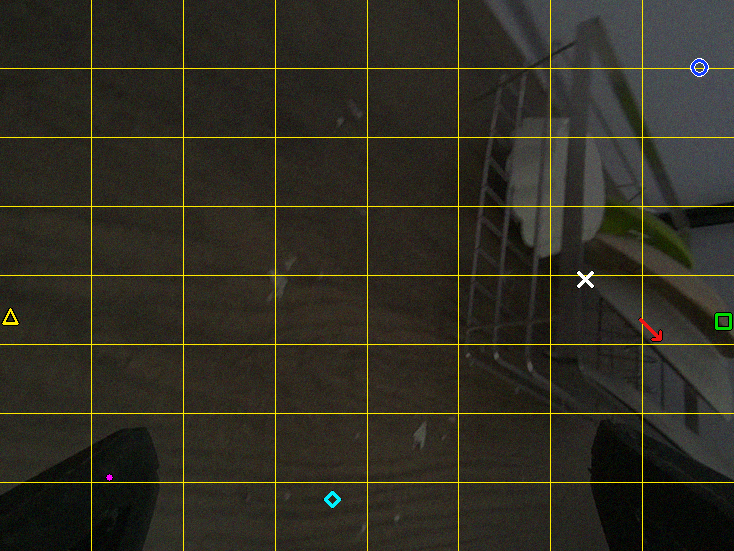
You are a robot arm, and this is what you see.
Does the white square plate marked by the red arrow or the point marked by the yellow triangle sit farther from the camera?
white square plate marked by the red arrow
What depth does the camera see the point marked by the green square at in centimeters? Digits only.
41.7
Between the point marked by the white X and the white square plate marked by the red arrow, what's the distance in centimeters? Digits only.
9.5
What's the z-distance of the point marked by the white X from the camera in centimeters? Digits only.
47.5
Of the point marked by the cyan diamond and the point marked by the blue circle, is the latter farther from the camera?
Yes.
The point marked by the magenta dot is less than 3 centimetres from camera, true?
No.
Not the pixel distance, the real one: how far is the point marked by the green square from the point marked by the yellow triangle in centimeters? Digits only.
51.7
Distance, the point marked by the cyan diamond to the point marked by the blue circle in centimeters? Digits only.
62.3
